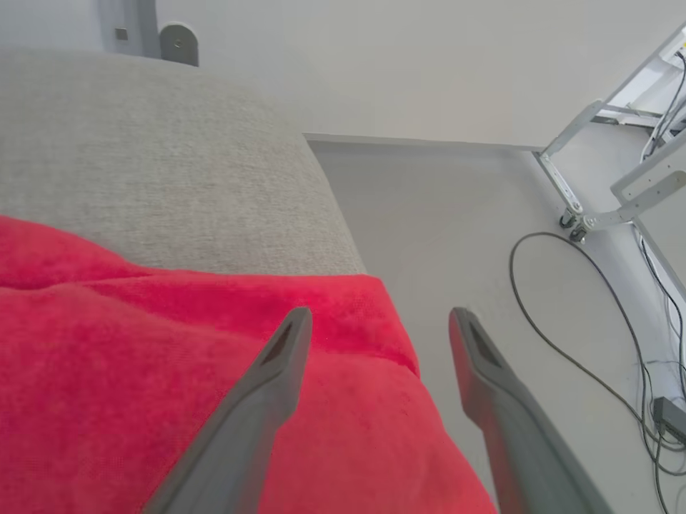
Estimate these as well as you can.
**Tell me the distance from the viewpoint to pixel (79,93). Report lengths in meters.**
Looks like 0.231 m.

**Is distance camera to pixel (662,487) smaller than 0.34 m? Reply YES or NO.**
NO

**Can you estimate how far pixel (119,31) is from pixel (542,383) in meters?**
0.831 m

